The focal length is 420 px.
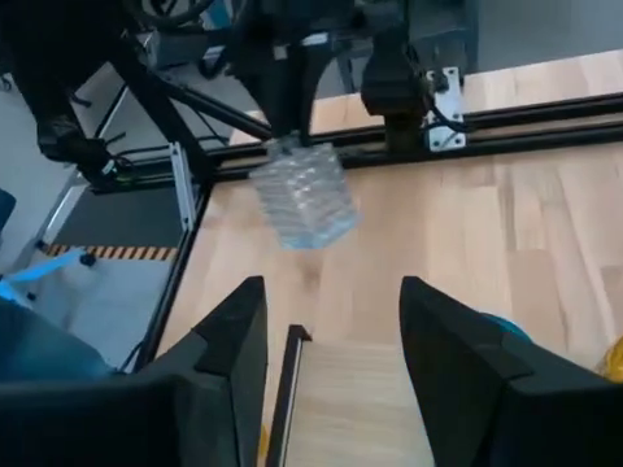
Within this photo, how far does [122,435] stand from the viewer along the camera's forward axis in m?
0.037

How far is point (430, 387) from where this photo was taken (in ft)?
0.289

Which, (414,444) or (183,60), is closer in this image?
(183,60)

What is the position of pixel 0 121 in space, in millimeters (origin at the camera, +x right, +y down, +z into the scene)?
(-2481, -897, 3201)

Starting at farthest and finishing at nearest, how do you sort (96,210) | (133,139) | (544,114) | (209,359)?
(133,139), (96,210), (544,114), (209,359)

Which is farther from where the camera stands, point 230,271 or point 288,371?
point 230,271

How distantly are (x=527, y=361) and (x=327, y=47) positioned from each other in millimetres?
280

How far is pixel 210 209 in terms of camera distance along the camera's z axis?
0.742 meters

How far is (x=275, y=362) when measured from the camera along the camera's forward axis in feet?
1.766

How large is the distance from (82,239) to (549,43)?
246.2cm

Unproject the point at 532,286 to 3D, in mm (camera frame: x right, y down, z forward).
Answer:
(258, 61, 503)

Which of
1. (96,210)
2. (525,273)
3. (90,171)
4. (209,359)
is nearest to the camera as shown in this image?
(209,359)

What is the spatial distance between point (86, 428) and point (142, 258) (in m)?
1.991

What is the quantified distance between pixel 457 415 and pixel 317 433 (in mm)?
291

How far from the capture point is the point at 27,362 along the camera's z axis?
0.781 metres

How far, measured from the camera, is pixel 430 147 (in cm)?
64.7

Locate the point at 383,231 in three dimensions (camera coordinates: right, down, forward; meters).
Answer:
(0.102, -0.003, 0.608)

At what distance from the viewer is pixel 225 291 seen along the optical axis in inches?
24.77

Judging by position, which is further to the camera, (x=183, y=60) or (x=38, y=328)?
(x=38, y=328)

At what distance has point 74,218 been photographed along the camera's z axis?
7.263 ft

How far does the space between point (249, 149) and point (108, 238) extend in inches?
61.34

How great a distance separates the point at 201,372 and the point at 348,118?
0.748 m

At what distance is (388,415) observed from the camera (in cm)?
33.0
